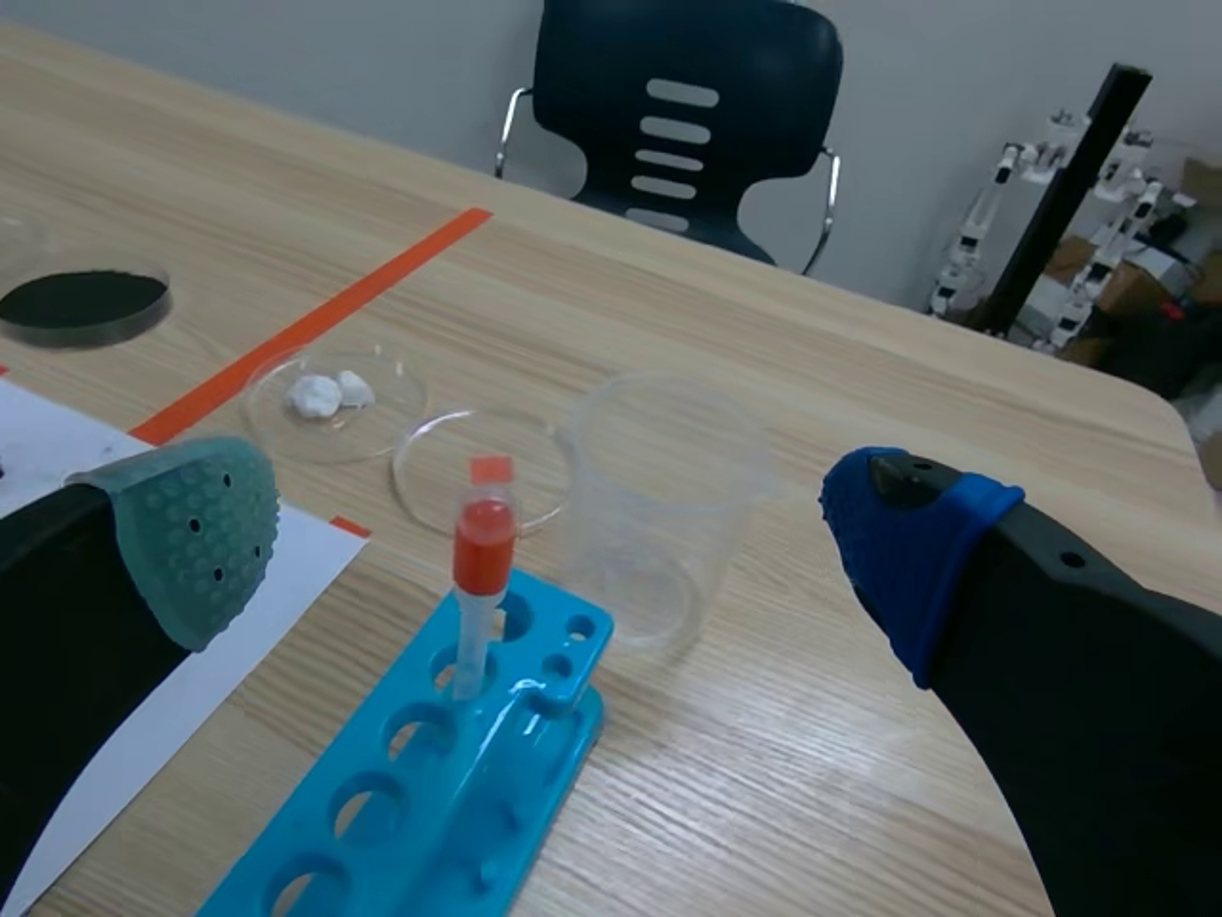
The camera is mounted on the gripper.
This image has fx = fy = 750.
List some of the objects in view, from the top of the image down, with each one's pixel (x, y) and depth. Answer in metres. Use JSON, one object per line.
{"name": "black plastic chair", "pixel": [674, 109], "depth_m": 1.142}
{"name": "clear petri dish", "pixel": [23, 239], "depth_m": 0.459}
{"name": "clear petri dish", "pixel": [84, 297], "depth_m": 0.422}
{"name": "dish of black powder", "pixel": [73, 298], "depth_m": 0.419}
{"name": "cardboard box", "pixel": [1089, 352], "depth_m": 1.946}
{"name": "clear petri dish", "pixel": [398, 383], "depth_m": 0.414}
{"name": "white cotton ball", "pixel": [356, 392], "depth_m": 0.389}
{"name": "white cotton ball", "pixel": [316, 396], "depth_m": 0.377}
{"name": "white paper sheet", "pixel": [42, 442], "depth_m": 0.342}
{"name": "clear petri dish", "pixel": [430, 467], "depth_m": 0.371}
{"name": "clear plastic beaker", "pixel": [669, 470], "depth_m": 0.307}
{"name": "blue test tube rack", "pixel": [424, 803], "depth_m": 0.182}

